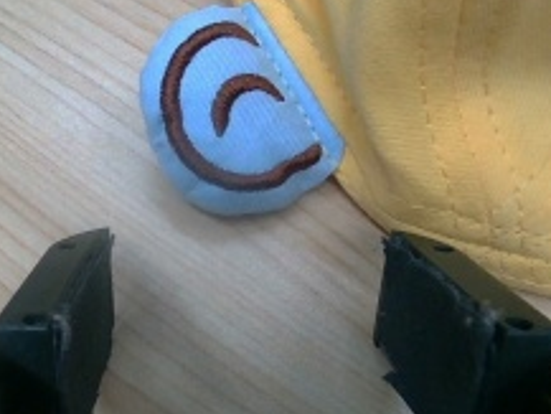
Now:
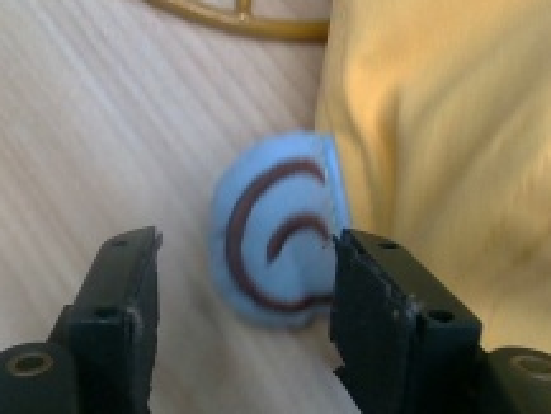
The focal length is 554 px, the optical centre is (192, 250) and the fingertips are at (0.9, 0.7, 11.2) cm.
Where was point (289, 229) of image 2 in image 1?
[231, 94]
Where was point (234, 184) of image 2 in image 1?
[156, 67]
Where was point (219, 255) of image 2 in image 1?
[166, 146]
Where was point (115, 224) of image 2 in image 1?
[58, 169]
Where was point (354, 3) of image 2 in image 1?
out of view
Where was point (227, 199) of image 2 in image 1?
[153, 84]
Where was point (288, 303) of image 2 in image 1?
[259, 175]
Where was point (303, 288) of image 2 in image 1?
[271, 152]
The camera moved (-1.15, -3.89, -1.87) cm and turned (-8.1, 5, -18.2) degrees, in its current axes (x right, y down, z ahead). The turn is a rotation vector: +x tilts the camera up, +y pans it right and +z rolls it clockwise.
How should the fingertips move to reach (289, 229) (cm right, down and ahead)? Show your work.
Match in image 1: (231, 94)
Lens distortion: small
With the camera's turn undone = (231, 94) rotated by (8.1, -5, 18.2) degrees = (246, 22)
Parallax in y = 22 - 229 = -207 px
Pixels from centre = 22 - 250 = -228 px
Depth = (focal length * move down - pixels from centre * move ahead) / parallax = (554 * (-3.89) - (-228) * (-1.87)) / (-207) = (-2155.06 - 426.36) / (-207) = -2581.42 / (-207) = 12.5 cm
Right of the camera = (x - centre x) * depth / focal length = (289 - 192) * 12.5 / 554 = 2.2 cm
Down from the camera = (y - centre y) * depth / focal length = (229 - 250) * 12.5 / 554 = -0.5 cm
From the fingertips = (right, down, depth) - fingertips = (2.2, -0.5, 12.5) - (0.9, 0.7, 11.2) = (1.3, -1.2, 1.3) cm
Would closing now pinch that exact spot? no
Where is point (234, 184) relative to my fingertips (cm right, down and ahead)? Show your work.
Match in image 1: (156, 67)
Lens distortion: small
With the camera's turn undone = (156, 67) rotated by (8.1, -5, 18.2) degrees = (180, -35)
Parallax in y = -35 - 184 = -219 px
Pixels from centre = -35 - 250 = -285 px
Depth = (focal length * move down - pixels from centre * move ahead) / parallax = (554 * (-3.89) - (-285) * (-1.87)) / (-219) = (-2155.06 - 532.95) / (-219) = -2688.01 / (-219) = 12.3 cm
Right of the camera = (x - centre x) * depth / focal length = (234 - 192) * 12.3 / 554 = 0.9 cm
Down from the camera = (y - centre y) * depth / focal length = (184 - 250) * 12.3 / 554 = -1.5 cm
From the fingertips = (right, down, depth) - fingertips = (0.9, -1.5, 12.3) - (0.9, 0.7, 11.2) = (0.0, -2.2, 1.1) cm
Would closing now pinch that exact spot? no
